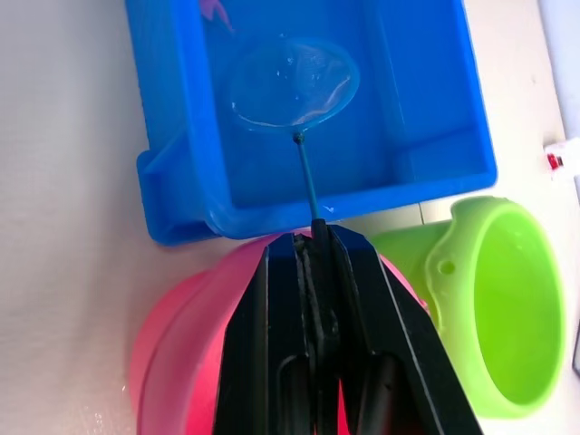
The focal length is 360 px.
Operator: I want the depth gap: how far behind the surface at <81, 30> is the surface at <454, 89>?
Robot: 6 centimetres
Operator: Give the depth of the surface at <121, 58> relative to the camera.
Robot: 18 centimetres
Operator: From the camera's point of view, is the surface at <15, 355> or the surface at <96, 179> farther away?
Robot: the surface at <96, 179>
